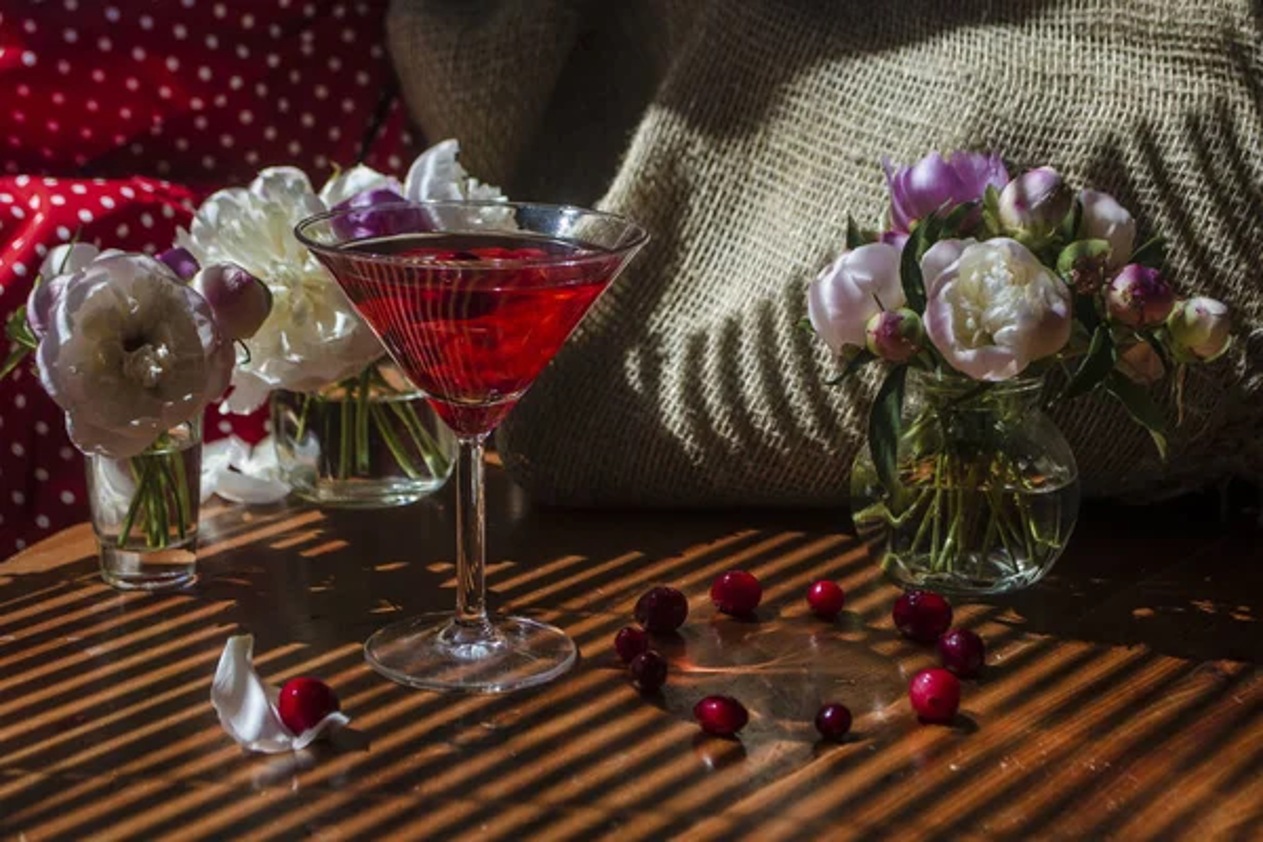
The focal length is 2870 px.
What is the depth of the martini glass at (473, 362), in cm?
101.3
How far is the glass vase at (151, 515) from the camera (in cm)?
108.3
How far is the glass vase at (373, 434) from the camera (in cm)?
118.2
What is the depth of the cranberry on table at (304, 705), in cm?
95.9
